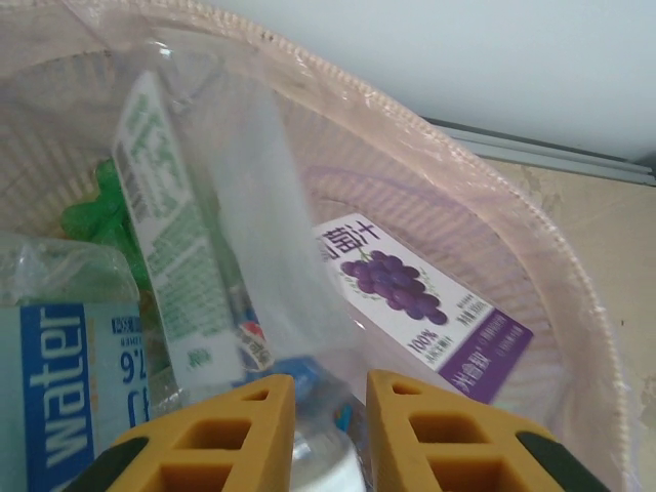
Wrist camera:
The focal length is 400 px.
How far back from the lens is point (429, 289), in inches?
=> approx. 6.3 in
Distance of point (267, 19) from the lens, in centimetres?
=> approx. 47.1 cm
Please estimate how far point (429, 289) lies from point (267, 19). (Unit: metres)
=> approx. 0.434 m
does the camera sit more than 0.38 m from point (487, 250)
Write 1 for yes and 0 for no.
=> 0
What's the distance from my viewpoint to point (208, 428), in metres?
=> approx. 0.072 m
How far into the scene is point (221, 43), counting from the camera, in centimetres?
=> approx. 13.6 cm
